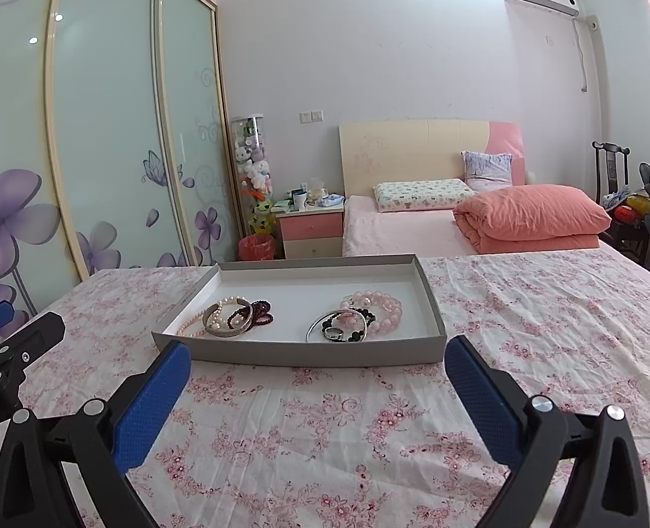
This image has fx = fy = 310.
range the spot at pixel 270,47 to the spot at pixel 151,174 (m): 1.42
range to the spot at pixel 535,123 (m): 1.93
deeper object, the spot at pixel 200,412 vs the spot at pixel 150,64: spot at pixel 150,64
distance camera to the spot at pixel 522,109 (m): 1.90
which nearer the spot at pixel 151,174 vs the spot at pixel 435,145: spot at pixel 151,174
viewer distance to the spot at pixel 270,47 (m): 1.92
